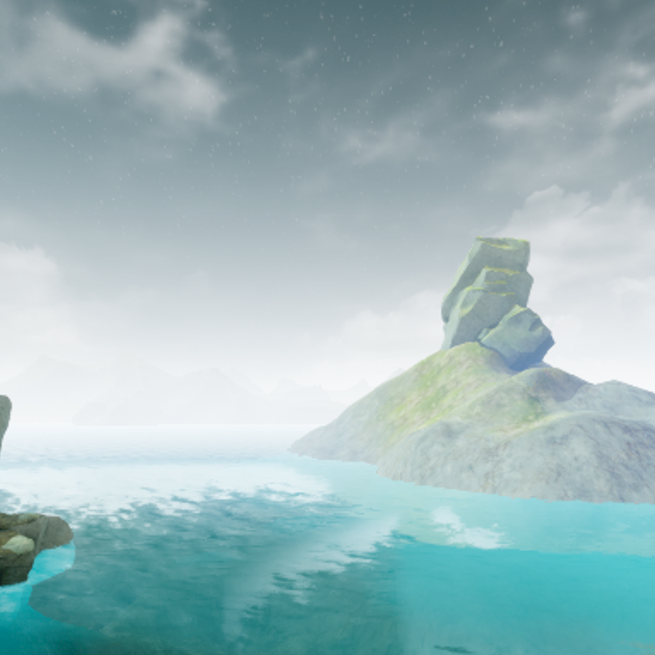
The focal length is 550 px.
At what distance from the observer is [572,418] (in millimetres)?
35387

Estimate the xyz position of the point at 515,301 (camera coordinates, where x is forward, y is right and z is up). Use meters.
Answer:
(65.25, 20.71, 2.64)

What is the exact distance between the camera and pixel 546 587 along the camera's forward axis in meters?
25.4

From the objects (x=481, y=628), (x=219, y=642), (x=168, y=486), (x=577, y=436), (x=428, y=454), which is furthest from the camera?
(x=168, y=486)

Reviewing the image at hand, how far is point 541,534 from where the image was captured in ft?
92.0

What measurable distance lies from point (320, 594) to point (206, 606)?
639 cm

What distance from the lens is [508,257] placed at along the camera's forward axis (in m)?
68.5

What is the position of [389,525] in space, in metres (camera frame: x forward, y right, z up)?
(34.88, 3.70, -12.63)

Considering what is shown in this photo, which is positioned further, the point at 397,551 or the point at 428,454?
the point at 428,454

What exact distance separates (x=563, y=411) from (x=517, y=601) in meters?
16.8

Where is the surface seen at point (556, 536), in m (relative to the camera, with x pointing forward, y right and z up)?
(28.01, 10.96, -10.28)

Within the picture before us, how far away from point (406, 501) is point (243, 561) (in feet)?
36.6

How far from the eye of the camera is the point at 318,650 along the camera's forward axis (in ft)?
82.0

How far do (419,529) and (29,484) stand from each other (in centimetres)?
5426

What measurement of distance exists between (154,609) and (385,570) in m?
12.5

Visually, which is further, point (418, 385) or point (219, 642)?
point (418, 385)

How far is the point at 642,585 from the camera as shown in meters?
24.7

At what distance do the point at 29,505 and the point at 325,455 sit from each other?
33956 millimetres

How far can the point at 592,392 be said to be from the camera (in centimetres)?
4260

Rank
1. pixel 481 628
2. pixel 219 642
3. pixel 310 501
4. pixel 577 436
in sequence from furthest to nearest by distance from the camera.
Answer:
1. pixel 310 501
2. pixel 577 436
3. pixel 219 642
4. pixel 481 628

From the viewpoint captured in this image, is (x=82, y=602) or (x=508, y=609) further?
(x=82, y=602)

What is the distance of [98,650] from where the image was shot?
19445 millimetres

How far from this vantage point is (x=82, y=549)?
45771mm
